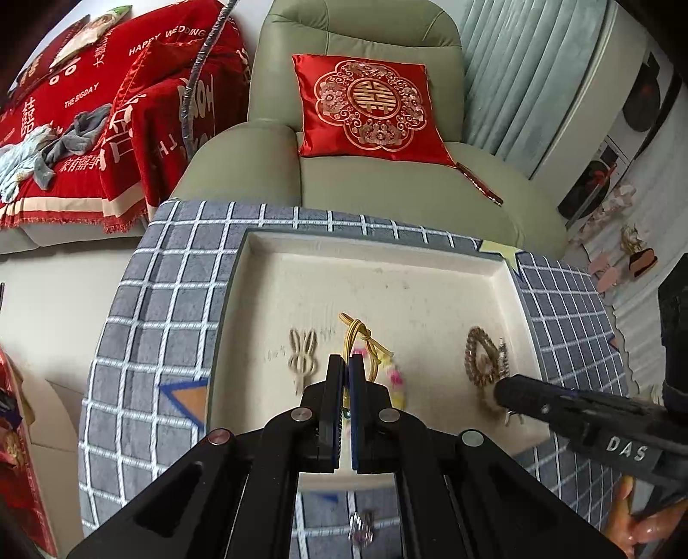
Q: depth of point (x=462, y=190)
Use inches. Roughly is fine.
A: Roughly 22 inches
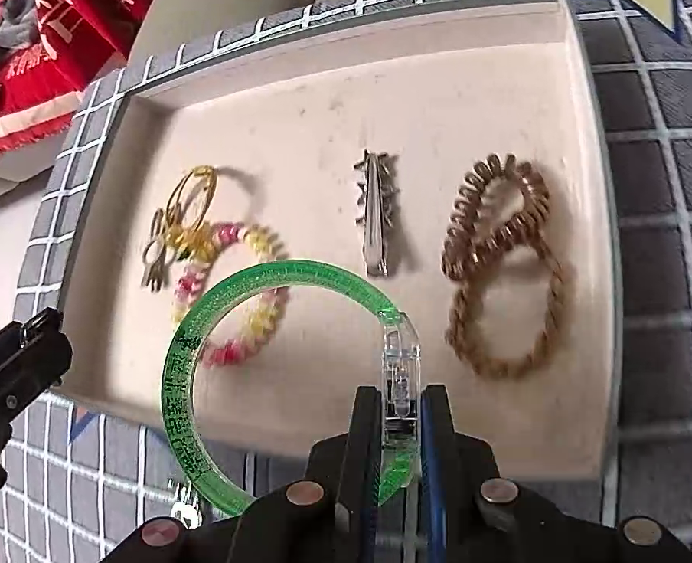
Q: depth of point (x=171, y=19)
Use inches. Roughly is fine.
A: Roughly 19 inches
